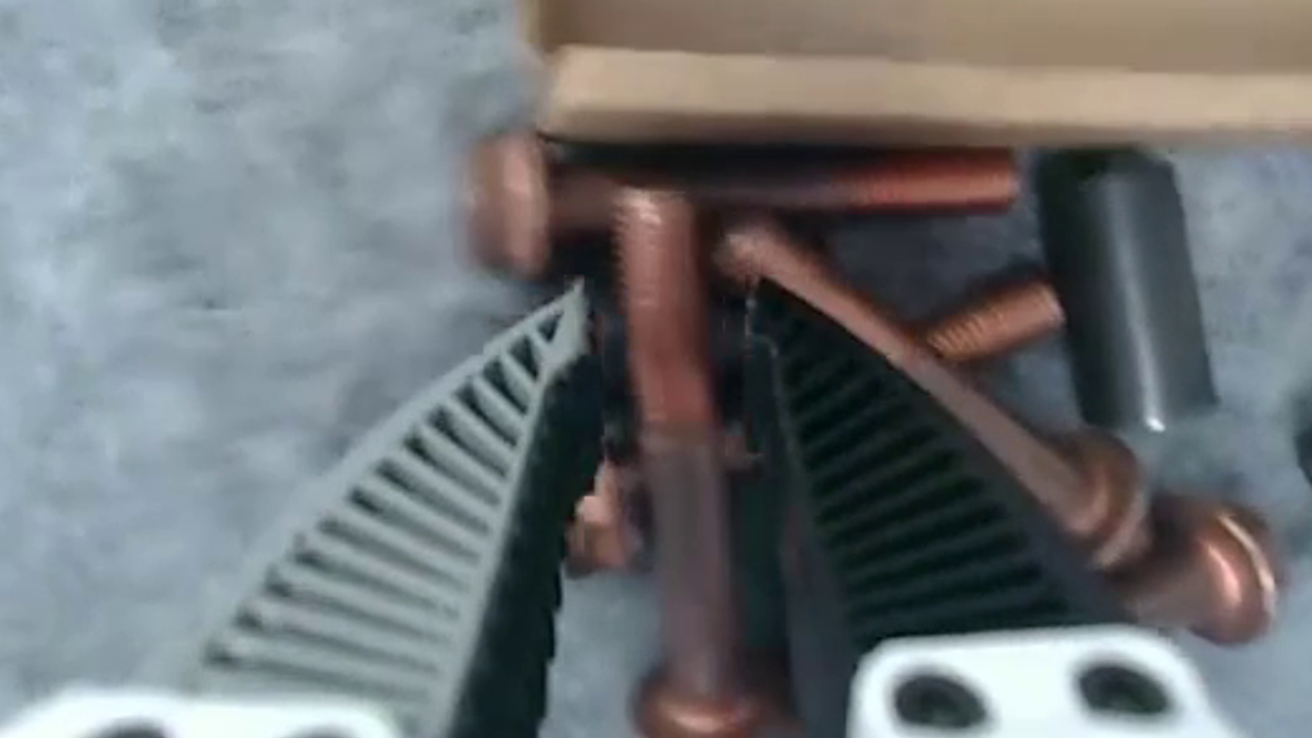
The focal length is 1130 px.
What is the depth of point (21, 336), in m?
0.13
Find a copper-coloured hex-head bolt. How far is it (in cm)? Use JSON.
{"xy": [1210, 583], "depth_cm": 13.7}
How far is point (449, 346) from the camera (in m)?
0.13
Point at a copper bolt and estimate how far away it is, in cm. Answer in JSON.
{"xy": [1013, 318], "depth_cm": 14.2}
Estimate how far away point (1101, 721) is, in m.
0.07
